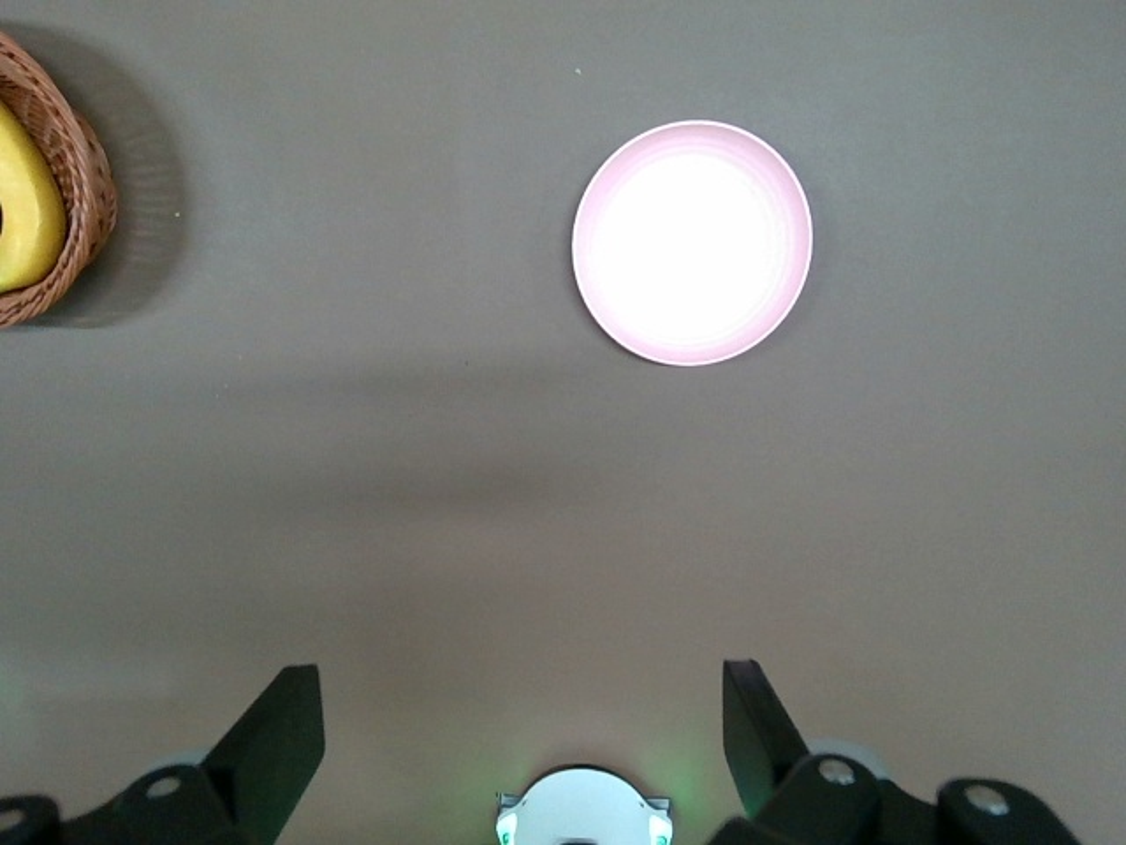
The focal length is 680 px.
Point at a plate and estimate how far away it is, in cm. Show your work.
Position in the image: (694, 227)
Edge pixels: (663, 126), (722, 360)
Size in pixels = √((722 - 663)² + (360 - 126)²) = 241 px
Physical size ≈ 19.9 cm
Distance = focal length × physical size / size in pixels = 680 × 19.9 / 241 = 56.1 cm
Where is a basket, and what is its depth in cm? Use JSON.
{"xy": [57, 127], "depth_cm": 53.1}
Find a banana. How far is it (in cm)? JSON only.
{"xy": [32, 215], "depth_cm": 55.8}
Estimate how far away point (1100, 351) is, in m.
0.58
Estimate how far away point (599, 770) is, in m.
0.71
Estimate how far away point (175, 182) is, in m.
0.60
